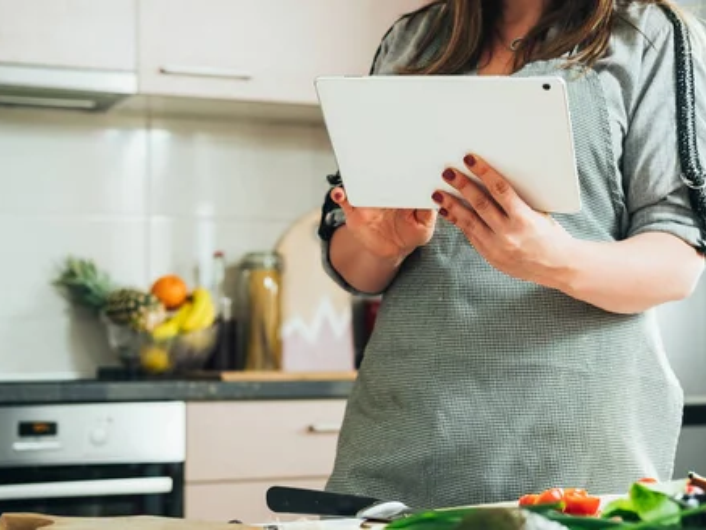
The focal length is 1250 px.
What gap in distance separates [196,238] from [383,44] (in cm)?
146

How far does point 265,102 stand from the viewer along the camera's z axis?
270 centimetres

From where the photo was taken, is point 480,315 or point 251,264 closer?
point 480,315

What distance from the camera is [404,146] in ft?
3.64

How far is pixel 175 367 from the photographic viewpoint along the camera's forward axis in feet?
8.95

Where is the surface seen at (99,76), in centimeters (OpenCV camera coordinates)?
(-51, -38, 255)

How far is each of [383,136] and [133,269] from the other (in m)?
1.81

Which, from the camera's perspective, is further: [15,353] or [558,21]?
[15,353]

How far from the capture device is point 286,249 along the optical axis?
2863 millimetres

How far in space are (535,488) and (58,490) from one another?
49.6 inches

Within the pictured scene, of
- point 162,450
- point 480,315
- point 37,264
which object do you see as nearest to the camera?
point 480,315

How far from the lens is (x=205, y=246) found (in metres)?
2.90

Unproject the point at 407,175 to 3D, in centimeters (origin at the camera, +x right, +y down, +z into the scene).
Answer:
(5, -8, 115)

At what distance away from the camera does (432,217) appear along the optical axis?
126 cm

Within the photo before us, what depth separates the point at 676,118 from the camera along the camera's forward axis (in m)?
1.26

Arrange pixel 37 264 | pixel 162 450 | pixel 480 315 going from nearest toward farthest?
1. pixel 480 315
2. pixel 162 450
3. pixel 37 264

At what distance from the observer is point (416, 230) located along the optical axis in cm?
126

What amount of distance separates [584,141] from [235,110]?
5.44 feet

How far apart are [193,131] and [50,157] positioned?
1.09 ft

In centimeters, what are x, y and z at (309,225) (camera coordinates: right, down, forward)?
(-10, -9, 289)

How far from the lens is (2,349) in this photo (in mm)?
2721

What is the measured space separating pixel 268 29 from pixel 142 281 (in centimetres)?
64

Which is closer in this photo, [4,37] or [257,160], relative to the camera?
[4,37]
